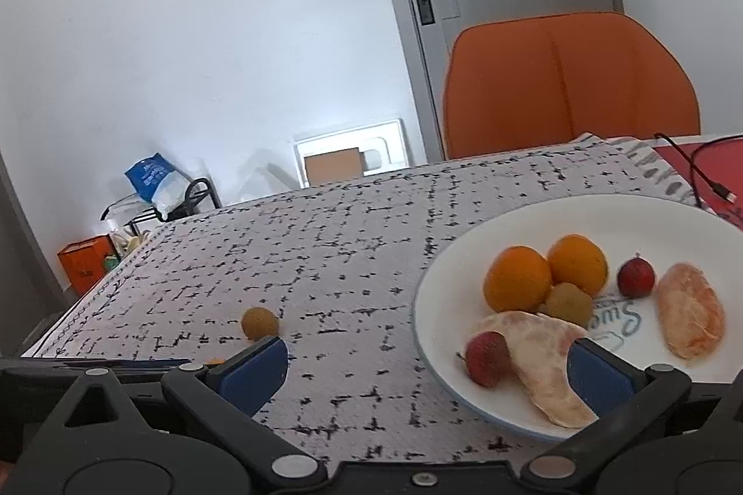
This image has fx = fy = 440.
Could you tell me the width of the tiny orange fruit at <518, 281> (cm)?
about 3.8cm
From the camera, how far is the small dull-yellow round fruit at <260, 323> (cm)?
about 28.6cm
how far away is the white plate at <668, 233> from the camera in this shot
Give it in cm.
about 26.1cm
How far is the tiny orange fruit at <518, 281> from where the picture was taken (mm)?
about 239mm
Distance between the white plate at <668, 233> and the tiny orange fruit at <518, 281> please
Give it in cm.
about 11.6cm
